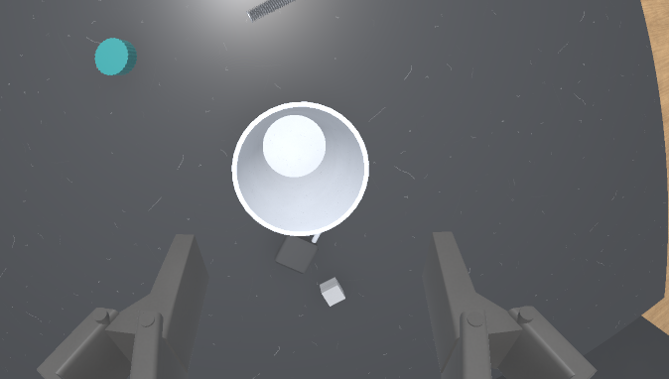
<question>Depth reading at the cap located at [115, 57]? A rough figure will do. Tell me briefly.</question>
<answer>Estimated at 0.29 m.</answer>
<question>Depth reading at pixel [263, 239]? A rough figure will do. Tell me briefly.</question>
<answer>Estimated at 0.37 m.</answer>
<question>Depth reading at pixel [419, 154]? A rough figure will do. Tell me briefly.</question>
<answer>Estimated at 0.37 m.</answer>
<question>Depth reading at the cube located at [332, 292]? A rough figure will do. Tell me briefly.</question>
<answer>Estimated at 0.37 m.</answer>
